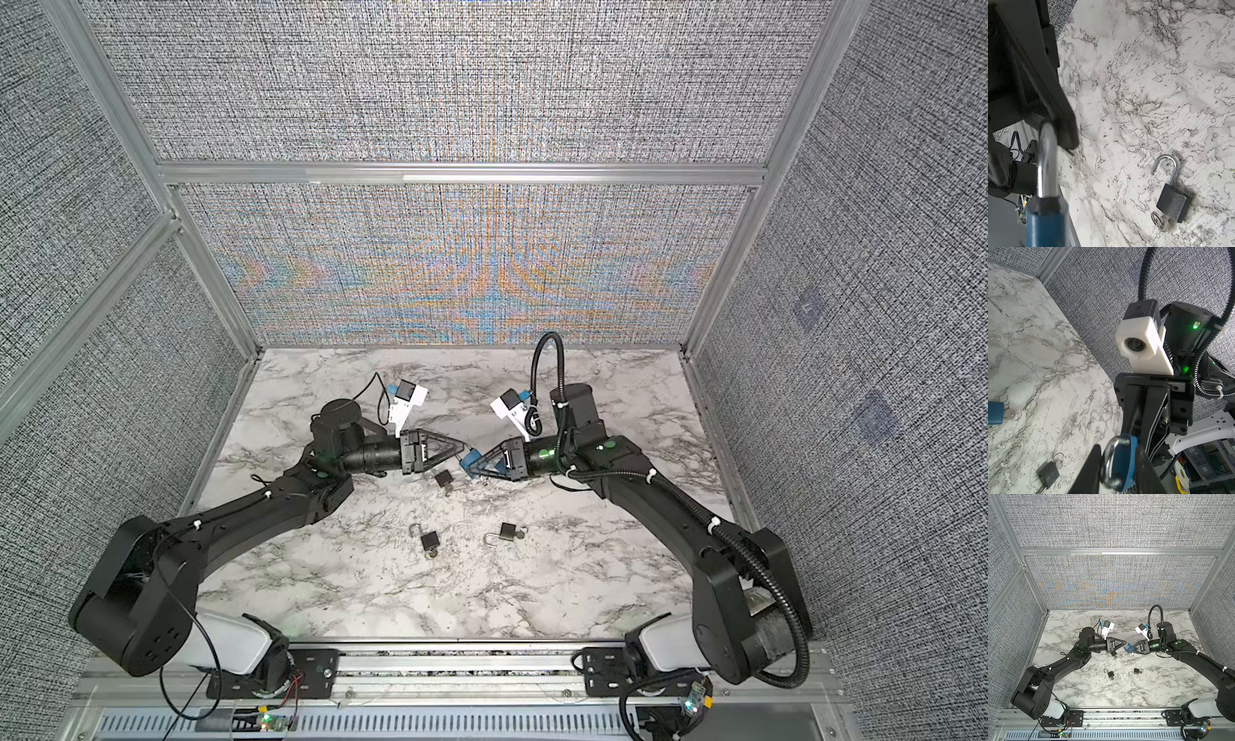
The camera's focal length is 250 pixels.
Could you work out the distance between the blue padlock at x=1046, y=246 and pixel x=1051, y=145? 0.027 m
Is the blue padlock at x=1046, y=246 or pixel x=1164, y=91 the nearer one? the blue padlock at x=1046, y=246
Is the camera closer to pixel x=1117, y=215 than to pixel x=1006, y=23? no
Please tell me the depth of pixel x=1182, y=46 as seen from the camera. 0.358 m
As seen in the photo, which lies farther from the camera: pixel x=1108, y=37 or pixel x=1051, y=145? pixel x=1108, y=37
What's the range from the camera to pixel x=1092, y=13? 0.549 m
